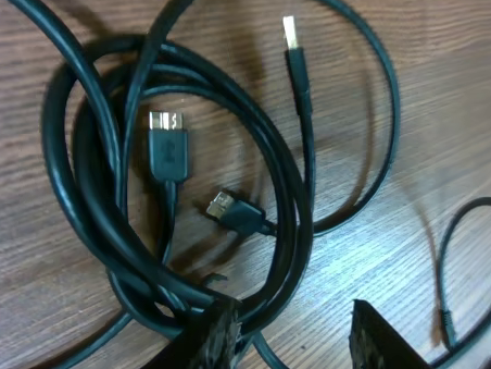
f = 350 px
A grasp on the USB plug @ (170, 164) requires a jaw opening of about 14 mm.
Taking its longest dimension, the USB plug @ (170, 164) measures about 27 mm.
